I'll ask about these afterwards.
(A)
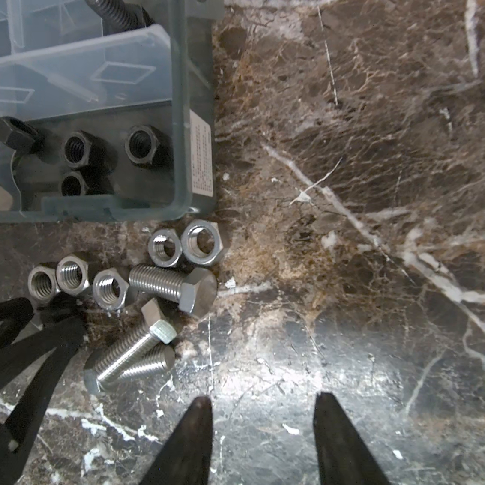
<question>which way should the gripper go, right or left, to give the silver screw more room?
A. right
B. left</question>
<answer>A</answer>
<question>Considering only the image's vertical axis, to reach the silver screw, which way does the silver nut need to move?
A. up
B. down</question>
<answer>B</answer>
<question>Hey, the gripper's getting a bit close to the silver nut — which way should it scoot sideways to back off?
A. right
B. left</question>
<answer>A</answer>
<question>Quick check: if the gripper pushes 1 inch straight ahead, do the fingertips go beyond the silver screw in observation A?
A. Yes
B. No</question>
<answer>B</answer>
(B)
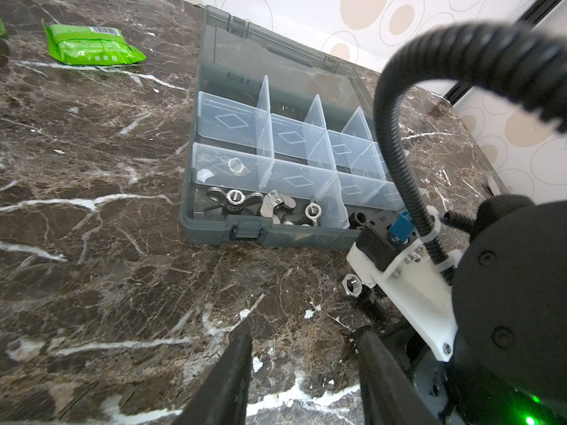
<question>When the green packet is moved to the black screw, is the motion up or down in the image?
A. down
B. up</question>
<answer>A</answer>
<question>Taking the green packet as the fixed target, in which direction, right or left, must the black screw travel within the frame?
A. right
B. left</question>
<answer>B</answer>
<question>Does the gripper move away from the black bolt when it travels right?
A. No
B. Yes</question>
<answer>A</answer>
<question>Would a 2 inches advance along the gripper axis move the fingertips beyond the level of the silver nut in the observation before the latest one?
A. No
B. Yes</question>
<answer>A</answer>
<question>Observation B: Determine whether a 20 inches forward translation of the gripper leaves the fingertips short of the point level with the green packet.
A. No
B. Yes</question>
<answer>A</answer>
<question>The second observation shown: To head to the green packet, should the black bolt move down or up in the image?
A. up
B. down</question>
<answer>A</answer>
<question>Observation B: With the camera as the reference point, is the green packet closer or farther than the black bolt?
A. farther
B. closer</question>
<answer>A</answer>
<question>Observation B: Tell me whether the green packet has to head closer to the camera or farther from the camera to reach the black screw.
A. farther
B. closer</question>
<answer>B</answer>
